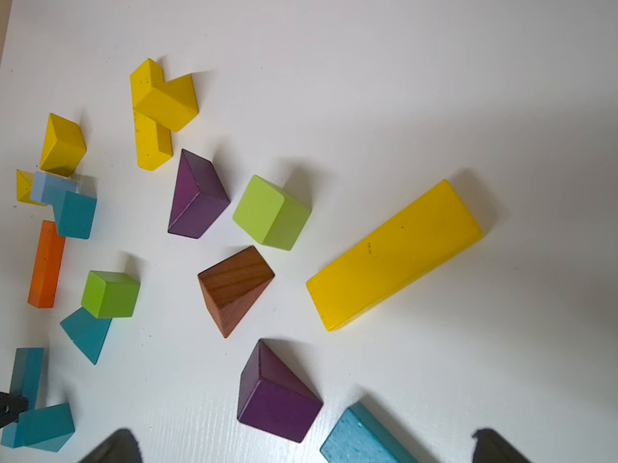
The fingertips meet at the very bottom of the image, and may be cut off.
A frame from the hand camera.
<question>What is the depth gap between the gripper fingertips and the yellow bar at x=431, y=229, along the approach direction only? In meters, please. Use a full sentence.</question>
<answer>The gripper's remaining advance to be level with the yellow bar at x=431, y=229 is 0.088 m.</answer>
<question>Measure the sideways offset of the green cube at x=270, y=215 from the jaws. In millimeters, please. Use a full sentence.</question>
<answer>Lining my fingers up with the green cube at x=270, y=215 takes a sideways move of 18 mm to the left.</answer>
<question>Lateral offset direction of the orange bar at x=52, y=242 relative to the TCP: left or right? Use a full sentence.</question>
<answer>Relative to the end effector, the orange bar at x=52, y=242 falls on the left.</answer>
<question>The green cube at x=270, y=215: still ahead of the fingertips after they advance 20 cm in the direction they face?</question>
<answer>No.</answer>
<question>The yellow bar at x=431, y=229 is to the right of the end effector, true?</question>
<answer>Yes.</answer>
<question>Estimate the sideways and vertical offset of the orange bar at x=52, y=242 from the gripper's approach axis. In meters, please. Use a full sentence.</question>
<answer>It's 0.268 m to the left and 0.059 m down in the gripper's frame.</answer>
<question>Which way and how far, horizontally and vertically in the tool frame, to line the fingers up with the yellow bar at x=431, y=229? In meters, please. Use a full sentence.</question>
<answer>The gripper should go 0.061 m to the right and 0.027 m up.</answer>
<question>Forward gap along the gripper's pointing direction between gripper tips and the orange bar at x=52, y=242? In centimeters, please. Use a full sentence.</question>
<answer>Counting only the direction the gripper points, the orange bar at x=52, y=242 is ahead of the jaw tips by 26.6 cm.</answer>
